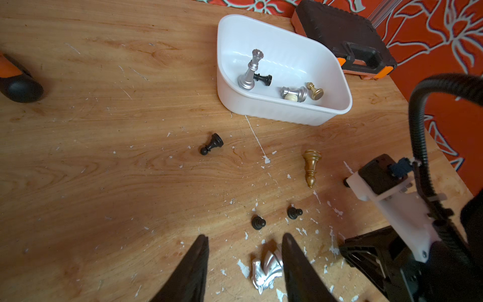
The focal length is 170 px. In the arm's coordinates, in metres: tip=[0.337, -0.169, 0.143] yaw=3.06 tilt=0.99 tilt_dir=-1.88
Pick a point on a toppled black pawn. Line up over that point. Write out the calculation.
Toppled black pawn: at (217, 143)
Going straight down, the gripper lands at: (209, 241)
Error right in the image ≈ -0.002 m
Error up in the image ≈ 0.114 m
Image right, in the arm's axes = (cos(yaw), sin(yaw)) = (cos(3.06), sin(3.06)) = (-0.997, 0.082)
Image up, in the arm's axes = (-sin(yaw), cos(yaw)) = (-0.082, -0.997)
Move = error right × image right + error up × image up = -0.002 × (-0.997, 0.082) + 0.114 × (-0.082, -0.997) = (-0.007, -0.114) m
Goal = tip + move = (0.337, -0.169) + (-0.007, -0.114) = (0.330, -0.283) m
Distance to move = √((-0.007)² + (-0.114)²) = 0.114 m
Lined up before moving (within 0.02 m)? 0.114 ≥ 0.02, so no
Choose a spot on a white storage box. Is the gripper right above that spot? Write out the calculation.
White storage box: at (297, 60)
Going straight down, the gripper lands at: (209, 241)
Error right in the image ≈ 0.153 m
Error up in the image ≈ 0.322 m
Image right, in the arm's axes = (cos(yaw), sin(yaw)) = (cos(3.06), sin(3.06)) = (-0.997, 0.082)
Image up, in the arm's axes = (-sin(yaw), cos(yaw)) = (-0.082, -0.997)
Move = error right × image right + error up × image up = 0.153 × (-0.997, 0.082) + 0.322 × (-0.082, -0.997) = (-0.179, -0.308) m
Goal = tip + move = (0.337, -0.169) + (-0.179, -0.308) = (0.158, -0.477) m
Distance to move = √((-0.179)² + (-0.308)²) = 0.356 m
Lined up (within 0.02 m)? 0.356 ≥ 0.02, so no
